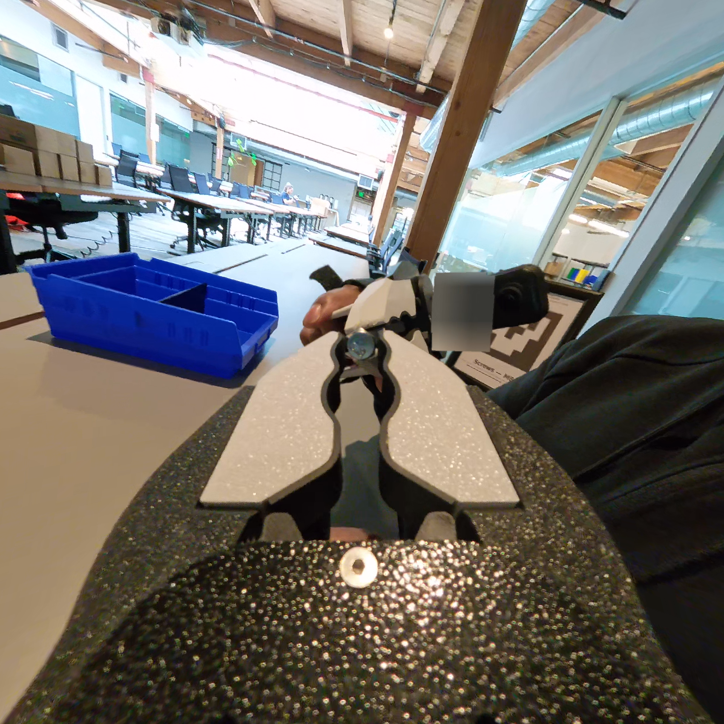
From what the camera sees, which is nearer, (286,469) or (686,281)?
(286,469)

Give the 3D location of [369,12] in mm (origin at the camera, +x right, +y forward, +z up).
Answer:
(96, 3971, 4567)

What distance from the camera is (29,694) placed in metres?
0.041

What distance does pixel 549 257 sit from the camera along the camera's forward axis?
109.35 inches

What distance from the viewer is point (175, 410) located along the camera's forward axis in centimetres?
38.8

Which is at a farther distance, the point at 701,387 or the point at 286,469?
the point at 701,387

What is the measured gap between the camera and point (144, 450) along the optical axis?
12.73 inches

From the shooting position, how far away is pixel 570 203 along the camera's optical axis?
2.594 meters

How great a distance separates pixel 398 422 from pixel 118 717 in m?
0.066

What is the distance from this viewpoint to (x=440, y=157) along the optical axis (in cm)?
151.2

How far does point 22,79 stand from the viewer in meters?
4.567

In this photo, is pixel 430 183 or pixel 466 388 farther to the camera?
pixel 430 183

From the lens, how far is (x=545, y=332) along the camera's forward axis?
704 mm

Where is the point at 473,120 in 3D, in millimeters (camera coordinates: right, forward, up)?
(533, 1447, 1151)

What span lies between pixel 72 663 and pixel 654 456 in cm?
33.1

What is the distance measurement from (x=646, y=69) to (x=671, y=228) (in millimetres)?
1307

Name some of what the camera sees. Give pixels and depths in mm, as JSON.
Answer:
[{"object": "blue bin", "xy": [157, 313], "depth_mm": 420}, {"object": "bolt", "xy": [361, 347], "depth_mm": 136}, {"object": "grey table", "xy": [78, 423], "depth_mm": 331}]

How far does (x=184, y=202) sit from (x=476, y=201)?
4.137 m
